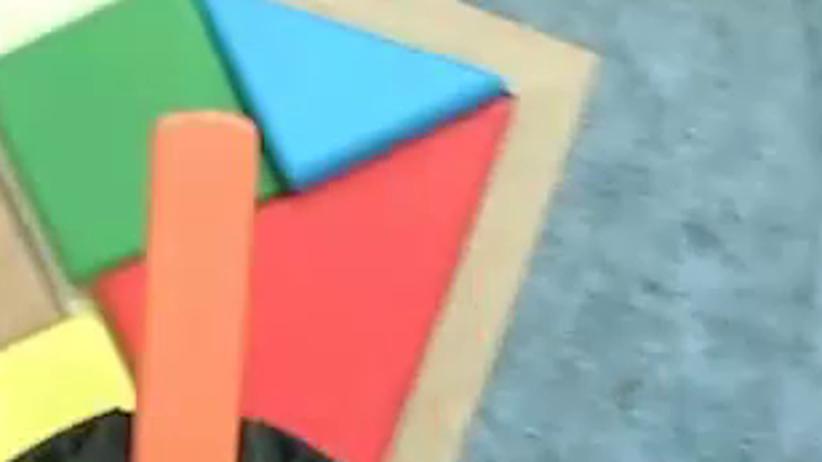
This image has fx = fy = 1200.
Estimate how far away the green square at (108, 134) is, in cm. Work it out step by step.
Actual span ≈ 3.4 cm
Opposite edges: (21, 178), (229, 76)
Apparent span = √((229 − 21)² + (178 − 76)²) = 232 px
Distance from the camera = focal length × actual span / apparent span = 1200 × 3.4 / 232 = 17.6 cm
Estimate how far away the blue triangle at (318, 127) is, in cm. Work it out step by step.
Actual span ≈ 2.4 cm
Opposite edges: (300, 184), (351, 27)
Apparent span = √((351 − 300)² + (184 − 27)²) = 165 px
Distance from the camera = focal length × actual span / apparent span = 1200 × 2.4 / 165 = 17.5 cm
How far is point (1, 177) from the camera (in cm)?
18.1
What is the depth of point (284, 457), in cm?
12.0
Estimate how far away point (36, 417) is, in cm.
18.0
